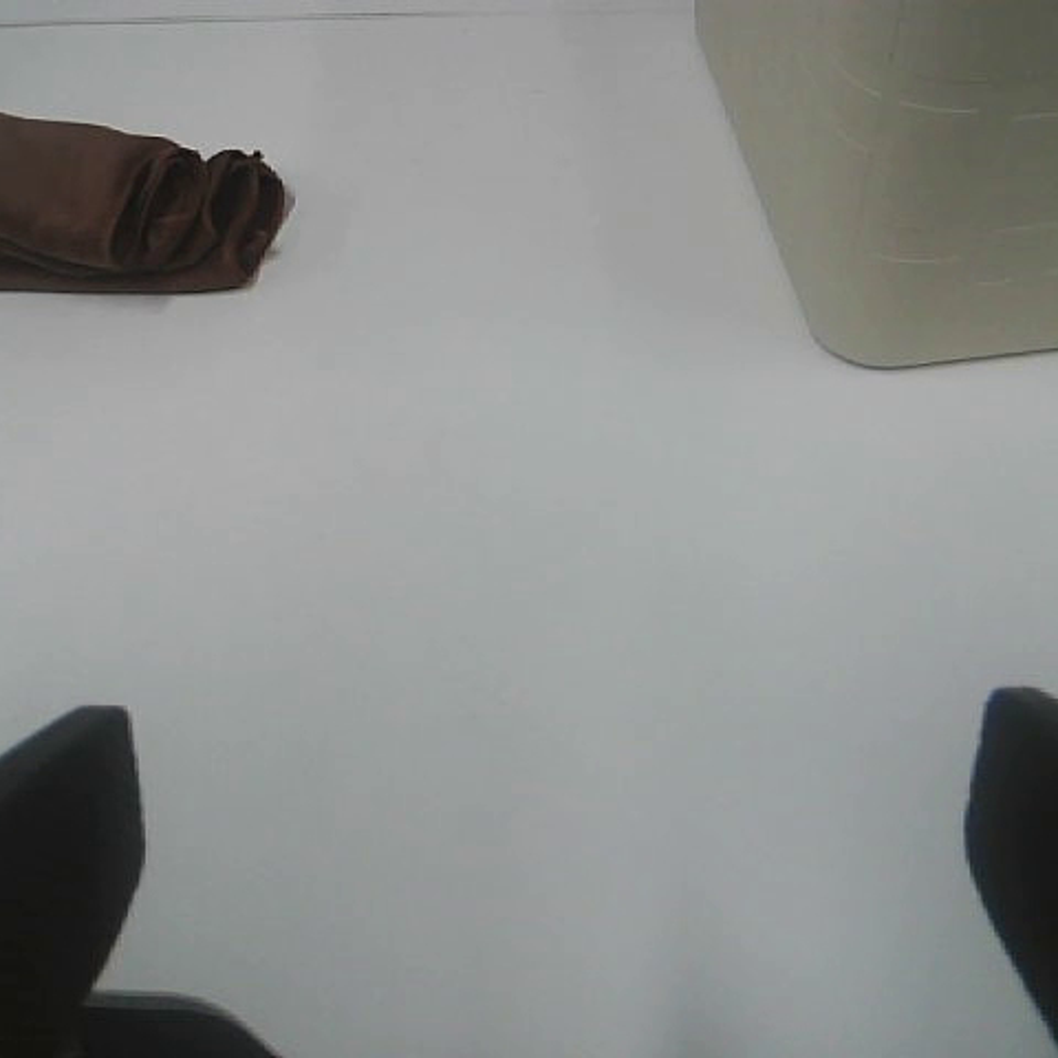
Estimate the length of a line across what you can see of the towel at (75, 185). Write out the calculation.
Physical span ≈ 8.0 cm
Opposite edges: (72, 290), (78, 124)
Span in pixels = √((78 − 72)² + (290 − 124)²) = 166 px
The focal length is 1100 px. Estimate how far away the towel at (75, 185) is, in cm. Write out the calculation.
Distance = focal length × physical span ÷ span in pixels = 1100 × 8.0 ÷ 166 = 53.0 cm
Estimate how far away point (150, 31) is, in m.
0.658
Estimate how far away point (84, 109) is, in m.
0.612
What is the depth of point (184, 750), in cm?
38.0
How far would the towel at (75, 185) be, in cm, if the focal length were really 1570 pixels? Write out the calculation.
Distance = focal length × physical span ÷ span in pixels = 1570 × 8.0 ÷ 166 = 75.7 cm
